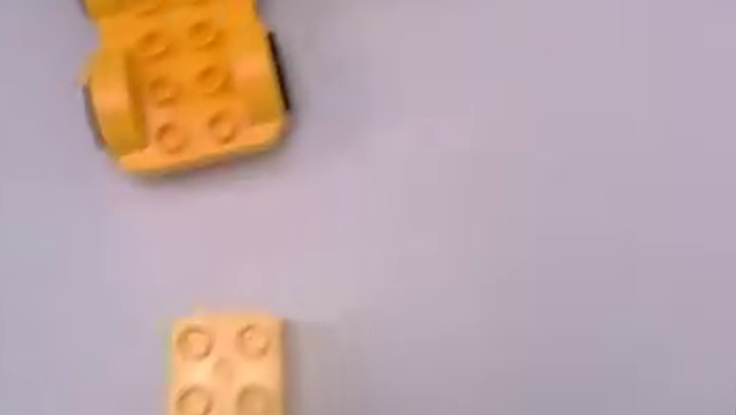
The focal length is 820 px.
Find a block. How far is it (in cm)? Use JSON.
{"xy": [229, 403], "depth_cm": 22.0}
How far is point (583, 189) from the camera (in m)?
0.26
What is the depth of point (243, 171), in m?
0.26
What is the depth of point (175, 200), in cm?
25.9
